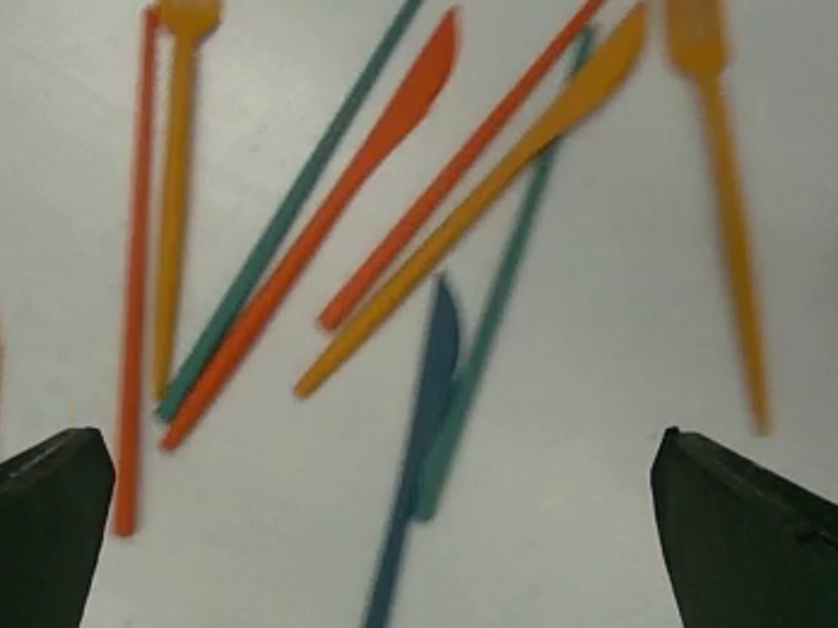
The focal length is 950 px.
Tell me whether the thin orange handle seen at (461,164) sits left of the fingers. no
Should the TCP slide left or right to align with the thin teal utensil seen at (273,237)? Use a full sentence. To reach the thin teal utensil seen at (273,237), the hand has to go left.
Going 30cm along the direction the fingers point: short of the thin orange handle seen at (461,164) still? no
How much further along its pointing direction must the tool tip go to reach the level of the thin teal utensil seen at (273,237)? Use a full sentence. In the pointing direction, the distance still to close between the jaws and the thin teal utensil seen at (273,237) is 15.8cm.
